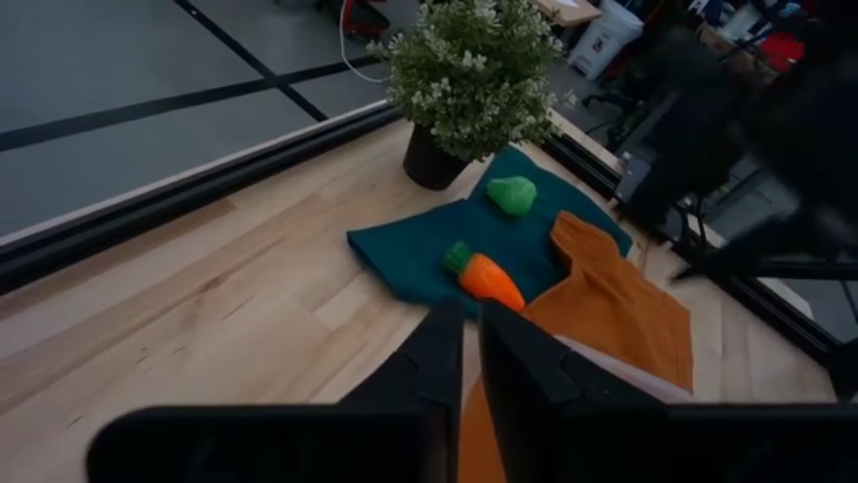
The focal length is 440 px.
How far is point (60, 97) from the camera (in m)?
1.51
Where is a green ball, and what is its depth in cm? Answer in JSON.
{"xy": [511, 195], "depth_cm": 52.4}
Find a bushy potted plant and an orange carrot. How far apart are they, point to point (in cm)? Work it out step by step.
Bushy potted plant: pixel (469, 75), depth ≈ 39.0 cm
Orange carrot: pixel (485, 279), depth ≈ 40.7 cm
Offset in the image plane ≈ 18.5 cm
Depth offset = 40.7 − 39.0 = 1.7 cm
Total distance = √(offset in the image plane² + depth offset²) = √(18.5² + 1.7²) = 18.6 cm
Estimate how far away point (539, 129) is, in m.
0.42
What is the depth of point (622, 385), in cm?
6.4
